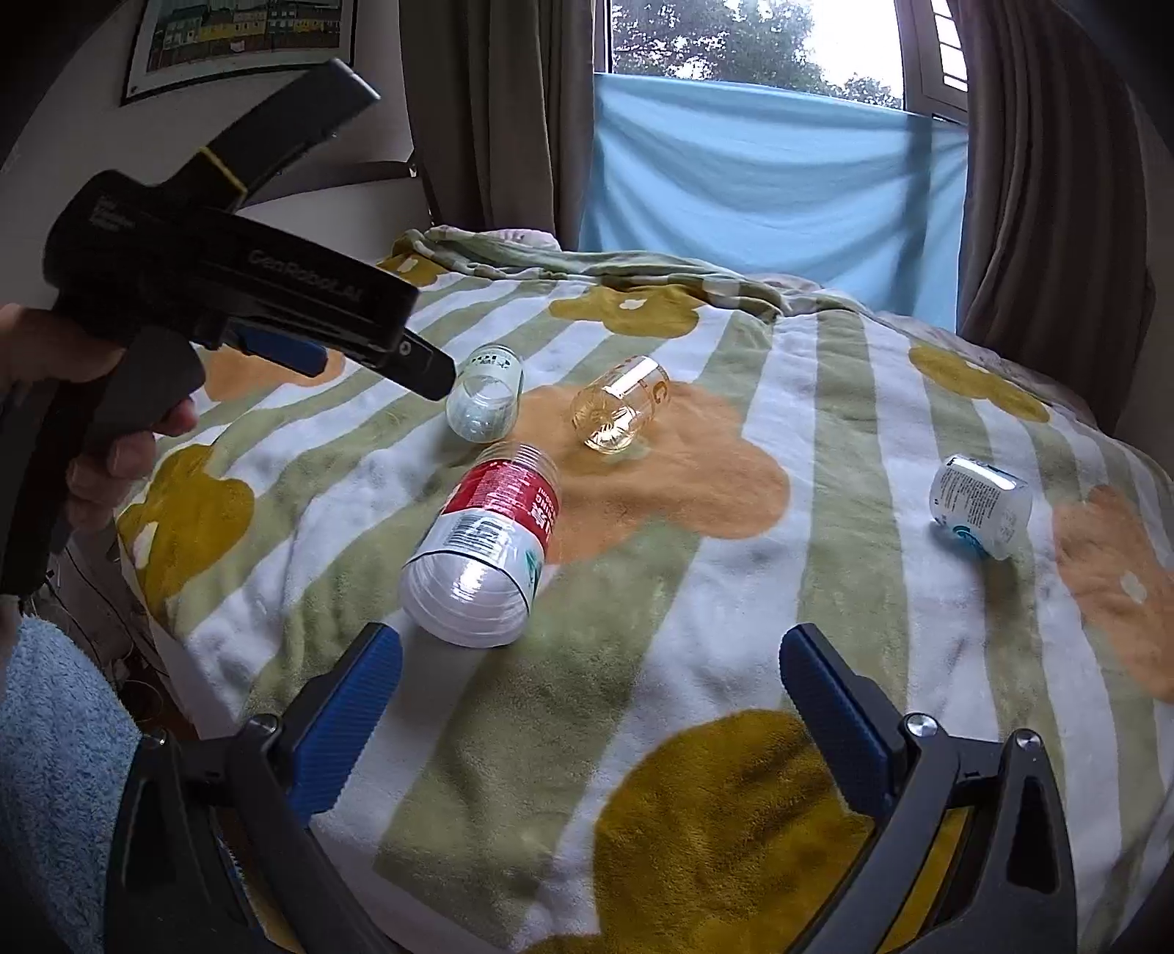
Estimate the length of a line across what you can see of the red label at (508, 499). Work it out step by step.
Actual span ≈ 5.2 cm
Edges: (461, 481), (555, 517)
Span in the image = sqrt((555 - 461)^2 + (517 - 481)^2) = 101 px
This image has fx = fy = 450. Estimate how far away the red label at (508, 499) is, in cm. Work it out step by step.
Depth = focal length * actual span / span in the image = 450 * 5.2 / 101 = 23.2 cm
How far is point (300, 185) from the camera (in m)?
0.717
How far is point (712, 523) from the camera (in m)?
0.263
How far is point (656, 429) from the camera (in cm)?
35.9
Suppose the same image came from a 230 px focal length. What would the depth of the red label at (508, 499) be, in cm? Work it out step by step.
Depth = focal length * actual span / span in the image = 230 * 5.2 / 101 = 11.8 cm
